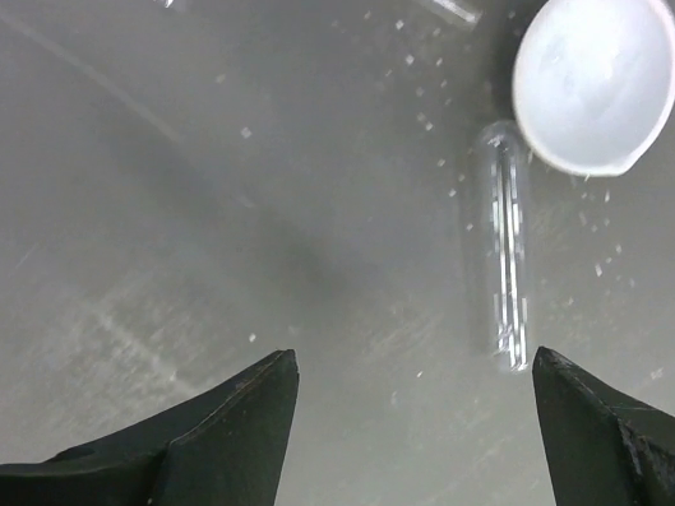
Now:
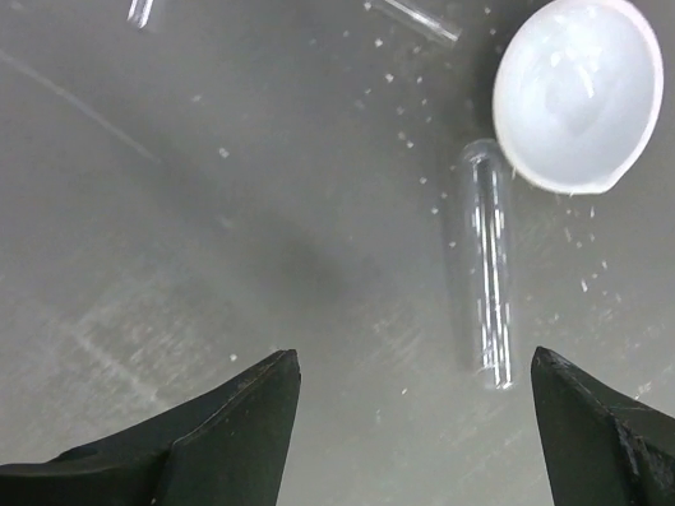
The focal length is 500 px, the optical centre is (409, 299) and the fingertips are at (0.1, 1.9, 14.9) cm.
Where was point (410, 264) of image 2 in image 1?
[427, 246]
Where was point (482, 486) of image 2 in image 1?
[495, 470]
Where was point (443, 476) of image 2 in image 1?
[457, 459]
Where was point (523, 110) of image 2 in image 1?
[542, 92]
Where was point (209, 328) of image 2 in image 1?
[228, 309]
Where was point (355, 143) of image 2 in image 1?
[375, 125]
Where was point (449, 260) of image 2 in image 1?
[466, 243]
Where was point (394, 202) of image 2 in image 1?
[413, 184]
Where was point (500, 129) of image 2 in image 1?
[519, 111]
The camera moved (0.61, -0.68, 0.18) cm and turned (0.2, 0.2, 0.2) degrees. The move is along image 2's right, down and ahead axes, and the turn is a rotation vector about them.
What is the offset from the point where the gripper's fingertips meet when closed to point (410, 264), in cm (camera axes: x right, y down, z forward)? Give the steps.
In image 1: (427, 246)
Lens distortion: small
Without the rotation = (427, 246) rotated by (-0.2, -0.2, -0.2) degrees = (425, 248)
Shift in y = 248 − 264 = -16 px
Pixels from centre = 248 − 299 = -51 px
Depth = (focal length × move down − pixels from centre × move ahead) ÷ shift = (500 × (-0.68) − (-51) × 0.18) ÷ (-16) = (-340 − (-9.18)) ÷ (-16) = -330.82 ÷ (-16) = 20.7 cm
Right of the camera = (x − centre x) × depth ÷ focal length = (410 − 409) × 20.7 ÷ 500 = 0.0 cm
Down from the camera = (y − centre y) × depth ÷ focal length = (264 − 299) × 20.7 ÷ 500 = -1.4 cm
Offset = (right, down, depth) − fingertips = (0.0, -1.4, 20.7) − (0.1, 1.9, 14.9) = (-0.1, -3.3, 5.8) cm
Would closing now pinch that exact spot? no
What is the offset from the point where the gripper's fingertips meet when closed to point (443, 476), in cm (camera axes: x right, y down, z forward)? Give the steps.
In image 1: (457, 459)
Lens distortion: small
Without the rotation = (457, 459) rotated by (-0.2, -0.2, -0.2) degrees = (456, 461)
Shift in y = 461 − 476 = -15 px
Pixels from centre = 461 − 299 = 162 px
Depth = (focal length × move down − pixels from centre × move ahead) ÷ shift = (500 × (-0.68) − 162 × 0.18) ÷ (-15) = (-340 − 29.16) ÷ (-15) = -369.16 ÷ (-15) = 24.6 cm
Right of the camera = (x − centre x) × depth ÷ focal length = (443 − 409) × 24.6 ÷ 500 = 1.7 cm
Down from the camera = (y − centre y) × depth ÷ focal length = (476 − 299) × 24.6 ÷ 500 = 8.7 cm
Offset = (right, down, depth) − fingertips = (1.7, 8.7, 24.6) − (0.1, 1.9, 14.9) = (1.6, 6.8, 9.7) cm
Would closing now pinch that exact spot? no
